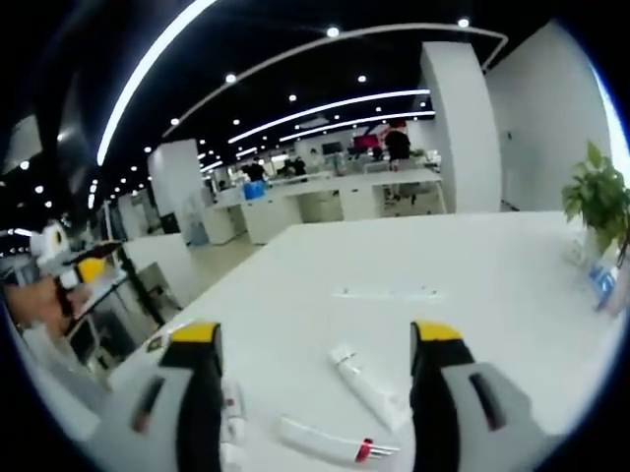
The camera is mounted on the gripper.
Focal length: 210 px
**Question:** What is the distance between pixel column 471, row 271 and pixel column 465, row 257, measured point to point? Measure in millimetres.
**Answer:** About 84 mm.

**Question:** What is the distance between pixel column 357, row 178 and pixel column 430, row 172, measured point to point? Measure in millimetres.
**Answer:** About 1057 mm.

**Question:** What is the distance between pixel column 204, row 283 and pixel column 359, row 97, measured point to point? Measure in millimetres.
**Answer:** About 4748 mm.

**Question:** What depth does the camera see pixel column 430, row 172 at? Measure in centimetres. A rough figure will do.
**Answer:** About 234 cm.

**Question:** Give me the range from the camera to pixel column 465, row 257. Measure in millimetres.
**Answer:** About 497 mm.

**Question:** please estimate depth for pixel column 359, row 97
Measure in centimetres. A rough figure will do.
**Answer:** About 392 cm.

